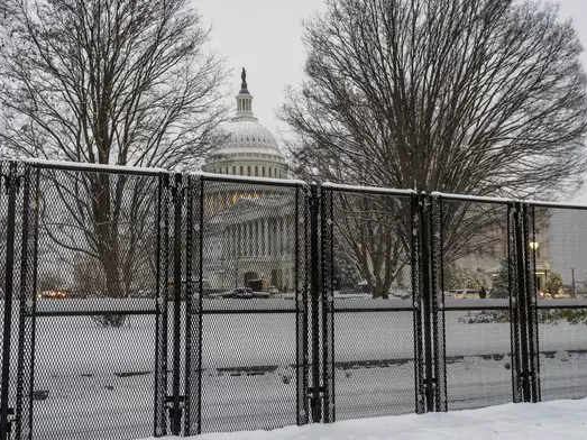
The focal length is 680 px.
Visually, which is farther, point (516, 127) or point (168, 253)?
point (516, 127)

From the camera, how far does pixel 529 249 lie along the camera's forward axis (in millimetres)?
10432

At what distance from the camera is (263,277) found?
8298 mm

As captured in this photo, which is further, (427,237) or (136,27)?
(136,27)

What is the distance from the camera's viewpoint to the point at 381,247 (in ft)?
49.1

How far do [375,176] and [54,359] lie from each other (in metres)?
19.2

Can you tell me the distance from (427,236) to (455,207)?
23.2 feet

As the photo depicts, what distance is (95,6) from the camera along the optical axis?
2229cm

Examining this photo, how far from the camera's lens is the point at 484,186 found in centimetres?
2532

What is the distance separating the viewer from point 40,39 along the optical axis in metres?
22.4

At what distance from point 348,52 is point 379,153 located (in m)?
3.83

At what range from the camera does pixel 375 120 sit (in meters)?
25.3

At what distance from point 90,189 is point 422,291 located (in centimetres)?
459

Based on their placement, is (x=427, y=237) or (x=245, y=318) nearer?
(x=245, y=318)

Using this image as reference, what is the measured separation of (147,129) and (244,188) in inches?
646

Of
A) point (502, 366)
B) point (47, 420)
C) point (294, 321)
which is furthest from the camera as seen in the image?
point (502, 366)

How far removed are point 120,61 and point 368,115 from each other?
913cm

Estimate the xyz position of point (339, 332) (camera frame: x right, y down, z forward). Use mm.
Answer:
(589, 1446, 8751)

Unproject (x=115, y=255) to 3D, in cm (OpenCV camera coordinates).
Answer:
(-203, 40, 772)

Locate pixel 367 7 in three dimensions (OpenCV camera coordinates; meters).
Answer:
(2.59, -7.45, 23.94)

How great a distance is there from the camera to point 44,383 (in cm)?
715

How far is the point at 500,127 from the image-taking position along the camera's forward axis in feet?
82.7

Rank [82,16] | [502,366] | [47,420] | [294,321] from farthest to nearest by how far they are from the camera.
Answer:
1. [82,16]
2. [502,366]
3. [294,321]
4. [47,420]
